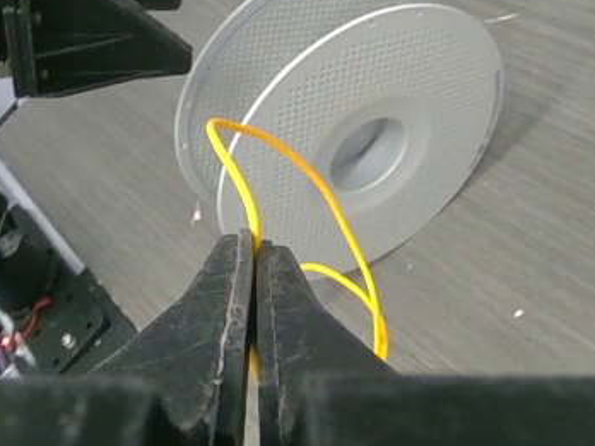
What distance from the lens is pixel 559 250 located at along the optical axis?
1.558ft

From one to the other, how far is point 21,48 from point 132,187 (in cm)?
36.1

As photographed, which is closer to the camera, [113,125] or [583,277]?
[583,277]

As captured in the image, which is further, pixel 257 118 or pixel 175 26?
pixel 175 26

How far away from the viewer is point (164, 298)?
0.60m

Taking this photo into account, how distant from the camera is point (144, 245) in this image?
2.086 ft

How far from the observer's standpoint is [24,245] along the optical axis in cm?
61.8

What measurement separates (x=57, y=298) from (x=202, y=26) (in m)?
0.30

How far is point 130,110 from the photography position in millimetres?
725

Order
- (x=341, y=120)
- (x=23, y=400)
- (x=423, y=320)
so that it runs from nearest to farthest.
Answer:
(x=23, y=400) → (x=341, y=120) → (x=423, y=320)

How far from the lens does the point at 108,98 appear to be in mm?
749

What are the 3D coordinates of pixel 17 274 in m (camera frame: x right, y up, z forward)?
(-0.234, -0.042, 0.613)

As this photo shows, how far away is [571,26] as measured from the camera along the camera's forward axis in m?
0.54

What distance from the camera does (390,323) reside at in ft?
1.65

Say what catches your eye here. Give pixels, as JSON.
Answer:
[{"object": "yellow wire", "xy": [335, 207]}]

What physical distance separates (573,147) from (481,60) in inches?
4.40

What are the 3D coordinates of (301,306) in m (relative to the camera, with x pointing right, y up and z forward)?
(0.000, -0.011, 0.104)

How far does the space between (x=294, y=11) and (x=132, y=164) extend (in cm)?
33.8
